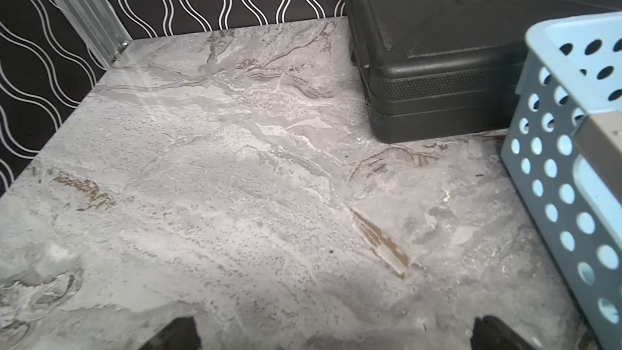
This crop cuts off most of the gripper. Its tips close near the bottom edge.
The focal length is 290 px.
The end-effector-frame vertical offset from the gripper line to the black case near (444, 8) comes out to 9.1cm up.
Measured along the approach axis, the fingertips are short of the black case by 17.6cm.
The left/right displacement of the black case relative to the tool tip is 7.6cm right.
